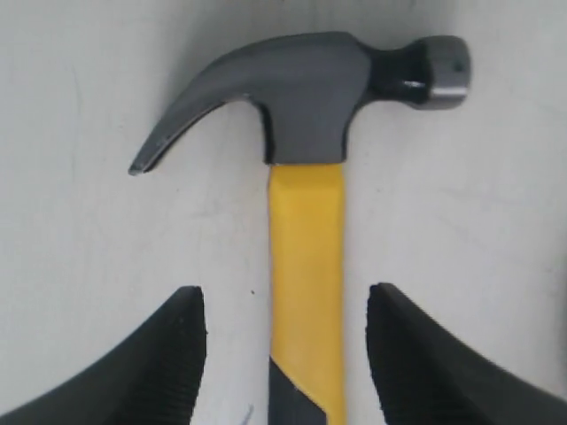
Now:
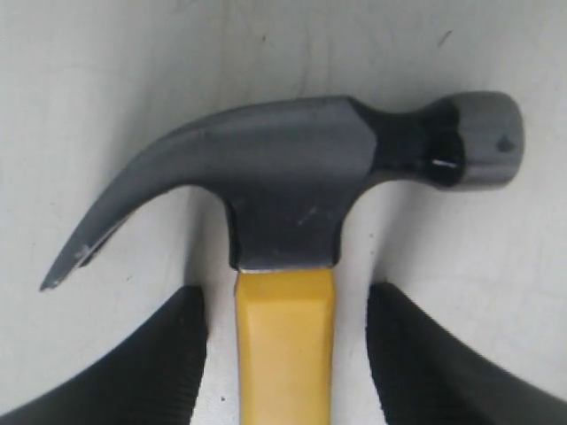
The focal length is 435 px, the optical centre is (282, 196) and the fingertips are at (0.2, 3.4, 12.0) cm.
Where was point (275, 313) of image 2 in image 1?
[301, 198]
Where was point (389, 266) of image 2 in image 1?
[381, 178]
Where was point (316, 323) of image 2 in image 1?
[331, 205]
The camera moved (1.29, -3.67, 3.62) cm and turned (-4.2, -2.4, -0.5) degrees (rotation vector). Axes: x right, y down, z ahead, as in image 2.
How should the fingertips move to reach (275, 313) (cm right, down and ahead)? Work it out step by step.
Match in image 1: (301, 198)
Lens distortion: small
Corrected for the turn = (301, 198) rotated by (4.2, 2.4, 0.5) degrees = (319, 166)
Disparity in y = 166 - 313 = -147 px
Pixels from centre = 166 - 196 = -30 px
Depth = (focal length × move down - pixels from centre × move ahead) / disparity = (435 × (-3.67) - (-30) × 3.62) / (-147) = (-1596.45 - (-108.6)) / (-147) = -1487.85 / (-147) = 10.1 cm
Right of the camera = (x - centre x) × depth / focal length = (275 - 282) × 10.1 / 435 = -0.2 cm
Down from the camera = (y - centre y) × depth / focal length = (313 - 196) × 10.1 / 435 = 2.7 cm
From the fingertips = (right, down, depth) - fingertips = (-0.2, 2.7, 10.1) - (0.2, 3.4, 12.0) = (-0.4, -0.7, -1.9) cm
Between the fingers? maybe
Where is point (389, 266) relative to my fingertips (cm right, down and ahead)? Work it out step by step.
Match in image 1: (381, 178)
Lens distortion: small
Corrected for the turn = (381, 178) rotated by (4.2, 2.4, 0.5) degrees = (401, 147)
Disparity in y = 147 - 266 = -119 px
Pixels from centre = 147 - 196 = -49 px
Depth = (focal length × move down - pixels from centre × move ahead) / disparity = (435 × (-3.67) - (-49) × 3.62) / (-119) = (-1596.45 - (-177.38)) / (-119) = -1419.07 / (-119) = 11.9 cm
Right of the camera = (x - centre x) × depth / focal length = (389 - 282) × 11.9 / 435 = 2.9 cm
Down from the camera = (y - centre y) × depth / focal length = (266 - 196) × 11.9 / 435 = 1.9 cm
From the fingertips = (right, down, depth) - fingertips = (2.9, 1.9, 11.9) - (0.2, 3.4, 12.0) = (2.7, -1.5, -0.1) cm
Between the fingers? maybe
